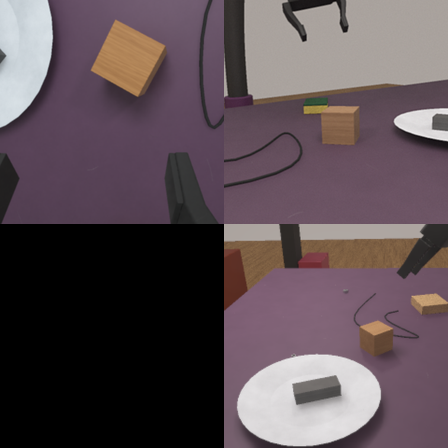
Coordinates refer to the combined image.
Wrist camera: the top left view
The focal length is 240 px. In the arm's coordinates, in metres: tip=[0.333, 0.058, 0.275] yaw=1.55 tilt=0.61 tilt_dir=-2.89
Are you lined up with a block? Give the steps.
Block: pixel (129, 58)
Going straight down, the gripper lands at: (141, 112)
Offset right in the picture ≈ -0.005 m
Offset up in the picture ≈ 0.058 m
Picture right, in the arm's axes = (cos(yaw), sin(yaw)) = (cos(1.55), sin(1.55)) = (0.021, 1.000)
Picture up, in the arm's axes = (-sin(yaw), cos(yaw)) = (-1.000, 0.021)
Move = offset right × picture right + offset up × picture up = -0.005 × (0.021, 1.000) + 0.058 × (-1.000, 0.021) = (-0.058, -0.004) m
New position = tip + move = (0.333, 0.058) + (-0.058, -0.004) = (0.275, 0.054) m
Distance to move = √((-0.058)² + (-0.004)²) = 0.058 m
Lined up (within 0.02 m)? 0.058 ≥ 0.02, so no
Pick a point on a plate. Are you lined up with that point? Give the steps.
Plate: pixel (11, 28)
Going straight down, the gripper lands at: (141, 112)
Offset right in the picture ≈ -0.164 m
Offset up in the picture ≈ 0.103 m
Picture right, in the arm's axes = (cos(yaw), sin(yaw)) = (cos(1.55), sin(1.55)) = (0.021, 1.000)
Picture up, in the arm's axes = (-sin(yaw), cos(yaw)) = (-1.000, 0.021)
Move = offset right × picture right + offset up × picture up = -0.164 × (0.021, 1.000) + 0.103 × (-1.000, 0.021) = (-0.106, -0.162) m
New position = tip + move = (0.333, 0.058) + (-0.106, -0.162) = (0.227, -0.104) m
Distance to move = √((-0.106)² + (-0.162)²) = 0.194 m
Lined up (within 0.02 m)? 0.194 ≥ 0.02, so no
